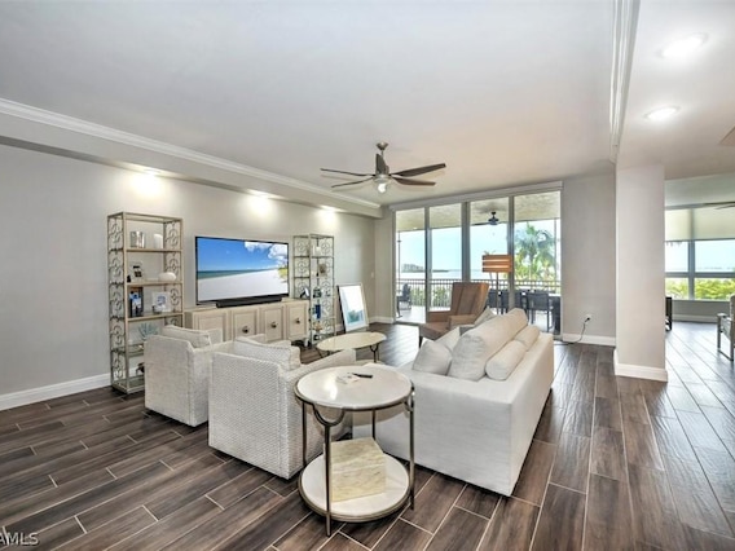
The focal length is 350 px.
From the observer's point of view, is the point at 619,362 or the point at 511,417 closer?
the point at 511,417

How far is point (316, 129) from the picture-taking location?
3.62 metres

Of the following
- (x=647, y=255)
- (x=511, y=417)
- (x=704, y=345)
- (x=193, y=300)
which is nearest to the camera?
(x=511, y=417)

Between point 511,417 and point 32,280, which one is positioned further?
point 32,280

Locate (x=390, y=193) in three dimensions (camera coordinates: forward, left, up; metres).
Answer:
(6.73, -0.42, 1.58)

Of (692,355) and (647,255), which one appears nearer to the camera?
(647,255)

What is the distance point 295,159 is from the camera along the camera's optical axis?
4587mm

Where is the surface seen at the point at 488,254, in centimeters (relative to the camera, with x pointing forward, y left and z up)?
(668, -228, 41)

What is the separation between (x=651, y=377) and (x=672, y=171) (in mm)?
2390

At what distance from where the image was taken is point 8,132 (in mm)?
2979

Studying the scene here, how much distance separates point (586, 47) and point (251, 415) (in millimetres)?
3225

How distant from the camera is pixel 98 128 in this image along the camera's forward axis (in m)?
3.44

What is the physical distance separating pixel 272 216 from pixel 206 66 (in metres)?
3.43

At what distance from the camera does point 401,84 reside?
2748 mm

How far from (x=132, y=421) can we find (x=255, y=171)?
3461 mm

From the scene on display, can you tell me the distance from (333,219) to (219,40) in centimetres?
494

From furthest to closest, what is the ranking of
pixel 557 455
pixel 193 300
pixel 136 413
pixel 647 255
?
pixel 193 300, pixel 647 255, pixel 136 413, pixel 557 455

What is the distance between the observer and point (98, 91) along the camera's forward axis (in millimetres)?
2779

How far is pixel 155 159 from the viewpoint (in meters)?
3.95

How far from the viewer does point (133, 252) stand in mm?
4094

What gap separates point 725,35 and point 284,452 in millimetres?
3159

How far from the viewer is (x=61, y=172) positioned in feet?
11.6

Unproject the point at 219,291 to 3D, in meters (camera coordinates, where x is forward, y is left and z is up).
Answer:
(4.92, 2.11, -0.23)
